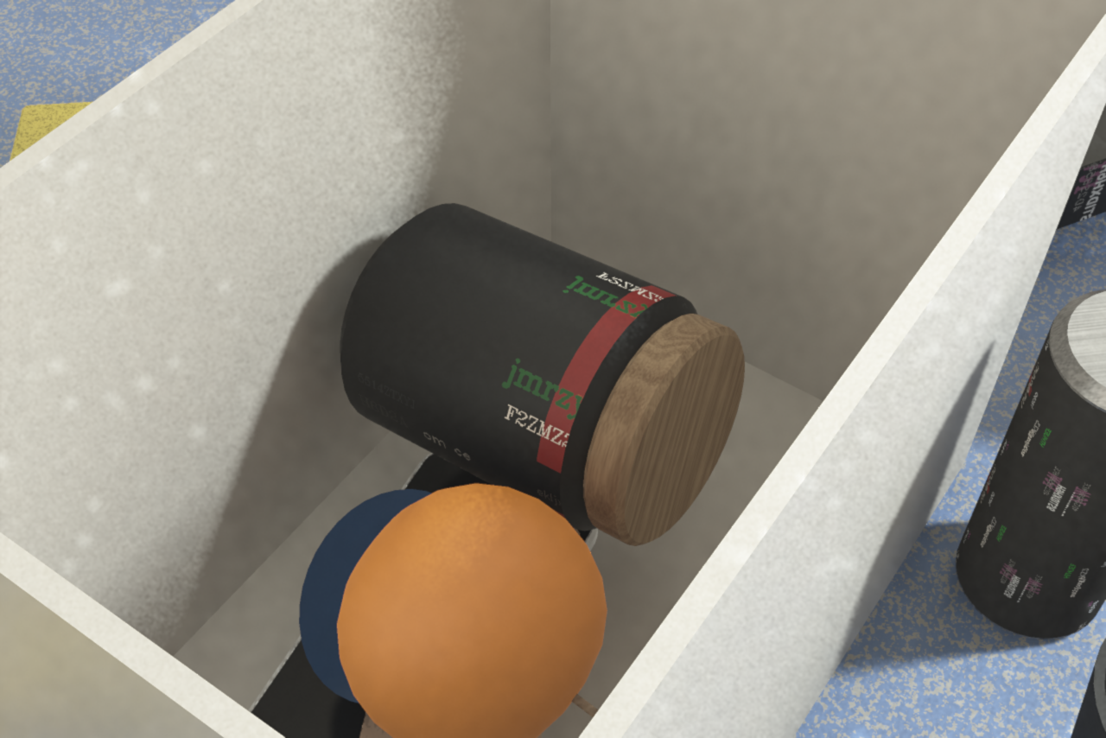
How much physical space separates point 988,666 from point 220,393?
282mm

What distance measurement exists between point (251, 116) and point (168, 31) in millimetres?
366

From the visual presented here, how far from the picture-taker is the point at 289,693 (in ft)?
1.532

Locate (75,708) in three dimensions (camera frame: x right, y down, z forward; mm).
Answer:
(-106, 75, 305)

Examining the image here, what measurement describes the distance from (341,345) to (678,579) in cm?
15.4

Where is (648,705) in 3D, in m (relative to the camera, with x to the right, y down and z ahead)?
(0.017, 0.059, 0.242)

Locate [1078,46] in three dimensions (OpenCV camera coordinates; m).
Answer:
(0.148, -0.091, 0.387)

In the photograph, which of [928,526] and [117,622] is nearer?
[117,622]

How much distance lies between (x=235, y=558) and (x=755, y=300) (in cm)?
22.1

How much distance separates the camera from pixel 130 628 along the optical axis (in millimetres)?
249

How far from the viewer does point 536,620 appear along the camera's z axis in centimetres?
34.2

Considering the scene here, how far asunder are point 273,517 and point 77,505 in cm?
10.7

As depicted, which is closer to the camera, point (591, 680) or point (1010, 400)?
point (591, 680)

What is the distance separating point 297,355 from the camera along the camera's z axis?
1.523 feet

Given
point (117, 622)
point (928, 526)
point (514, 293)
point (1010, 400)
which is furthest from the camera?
point (1010, 400)

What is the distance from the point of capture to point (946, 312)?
1.070 feet

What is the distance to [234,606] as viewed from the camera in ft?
1.633

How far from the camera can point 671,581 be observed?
50.4cm

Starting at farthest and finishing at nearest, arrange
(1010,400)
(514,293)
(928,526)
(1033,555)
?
(1010,400) > (928,526) > (1033,555) > (514,293)

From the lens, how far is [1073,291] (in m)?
0.599

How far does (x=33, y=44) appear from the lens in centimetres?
71.1

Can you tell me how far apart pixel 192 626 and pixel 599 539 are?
0.151 meters

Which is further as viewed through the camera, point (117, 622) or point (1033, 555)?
point (1033, 555)
